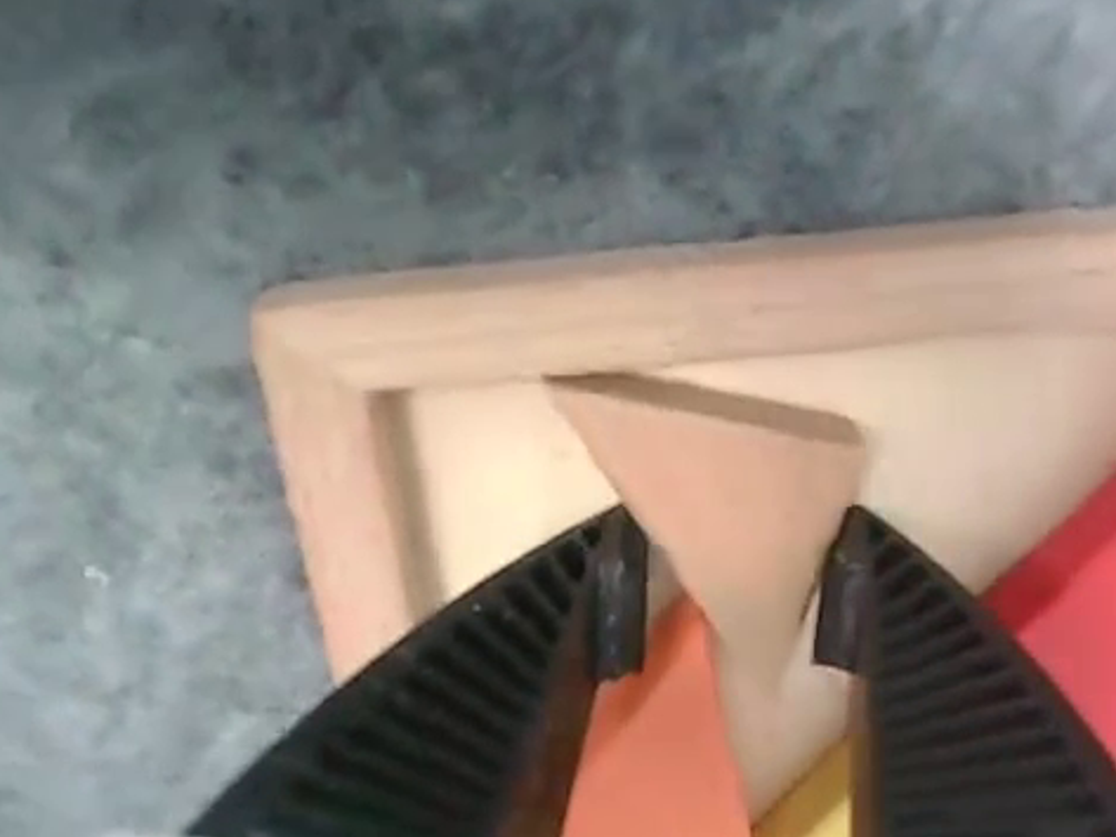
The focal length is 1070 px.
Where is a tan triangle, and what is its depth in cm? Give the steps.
Pixel: (739, 484)
Edge pixels: (652, 537), (834, 414)
Span in the image = √((834 - 652)² + (537 - 414)²) = 220 px
True span ≈ 2.3 cm
Distance = focal length · true span / span in the image = 1070 · 2.3 / 220 = 11.2 cm
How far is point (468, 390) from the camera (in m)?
0.110
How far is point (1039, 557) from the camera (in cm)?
12.3
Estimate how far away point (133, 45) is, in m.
0.094
